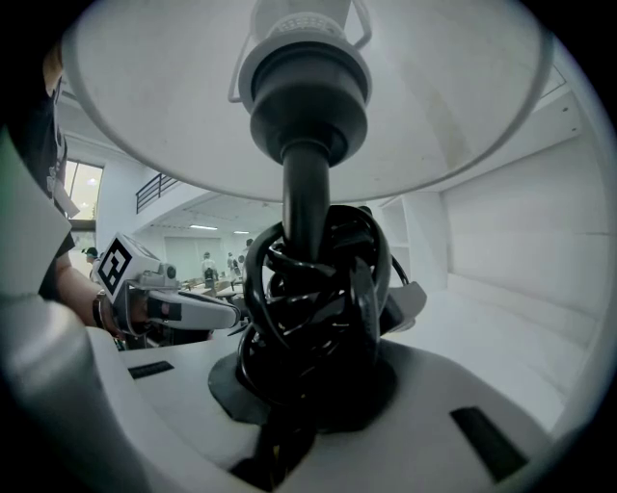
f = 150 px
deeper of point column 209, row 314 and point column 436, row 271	Point column 436, row 271
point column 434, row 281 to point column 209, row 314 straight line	89 centimetres
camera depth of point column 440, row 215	59 centimetres
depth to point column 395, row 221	87 centimetres
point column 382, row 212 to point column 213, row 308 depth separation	73 centimetres
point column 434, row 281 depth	60 centimetres
